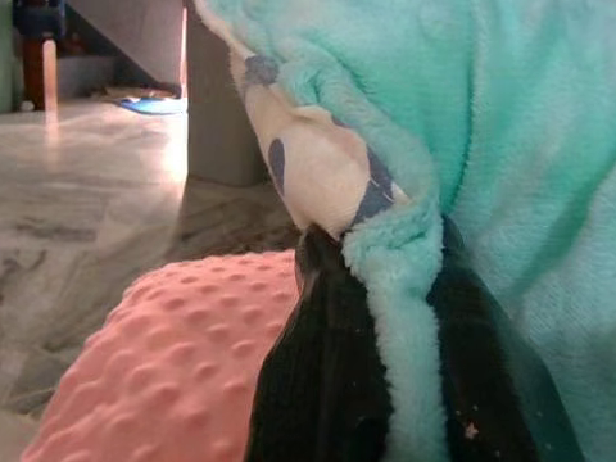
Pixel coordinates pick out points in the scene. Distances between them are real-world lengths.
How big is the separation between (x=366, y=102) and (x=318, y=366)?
0.160ft

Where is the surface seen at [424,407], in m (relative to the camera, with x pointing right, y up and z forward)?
(0.013, -0.020, 0.058)

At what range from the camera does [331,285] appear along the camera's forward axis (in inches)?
2.63

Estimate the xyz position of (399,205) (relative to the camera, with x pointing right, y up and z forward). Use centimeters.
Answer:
(1.3, 0.4, 7.1)

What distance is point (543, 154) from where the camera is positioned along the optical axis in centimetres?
9.6

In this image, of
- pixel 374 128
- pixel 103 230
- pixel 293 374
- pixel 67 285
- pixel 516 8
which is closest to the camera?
pixel 293 374

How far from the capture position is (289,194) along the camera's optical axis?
0.087 metres

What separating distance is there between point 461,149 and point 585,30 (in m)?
0.044

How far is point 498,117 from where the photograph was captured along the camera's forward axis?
100 millimetres

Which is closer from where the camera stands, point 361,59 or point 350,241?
point 350,241

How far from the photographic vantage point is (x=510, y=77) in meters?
0.101

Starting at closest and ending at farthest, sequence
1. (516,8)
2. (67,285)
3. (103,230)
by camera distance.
(516,8)
(67,285)
(103,230)

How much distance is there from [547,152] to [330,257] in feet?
0.174

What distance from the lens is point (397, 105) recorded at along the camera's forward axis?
96 mm

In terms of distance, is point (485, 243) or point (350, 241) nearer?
point (350, 241)

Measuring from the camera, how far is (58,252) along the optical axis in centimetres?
111.5

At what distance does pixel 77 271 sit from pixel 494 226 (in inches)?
42.25

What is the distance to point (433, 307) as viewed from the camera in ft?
0.211

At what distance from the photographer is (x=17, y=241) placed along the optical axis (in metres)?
1.138

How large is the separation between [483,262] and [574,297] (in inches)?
0.66

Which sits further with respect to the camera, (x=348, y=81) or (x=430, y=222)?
(x=348, y=81)

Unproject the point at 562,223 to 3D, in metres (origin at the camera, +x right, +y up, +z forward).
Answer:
(0.047, 0.001, 0.092)

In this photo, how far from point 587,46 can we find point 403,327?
0.276 ft
